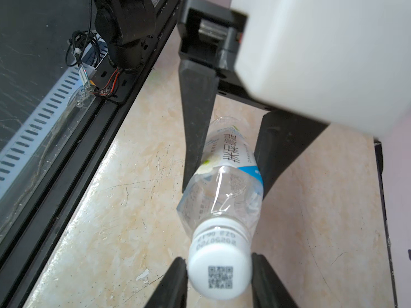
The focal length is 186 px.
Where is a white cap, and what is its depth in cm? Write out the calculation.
Location: (219, 273)
Opposite edges: (187, 258), (251, 258)
Size in pixels = 251 − 187 = 64 px
Physical size ≈ 2.9 cm
Distance from the camera = focal length × physical size / size in pixels = 186 × 2.9 / 64 = 8.4 cm
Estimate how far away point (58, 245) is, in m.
0.277
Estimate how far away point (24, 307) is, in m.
0.246
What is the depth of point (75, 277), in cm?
27.1
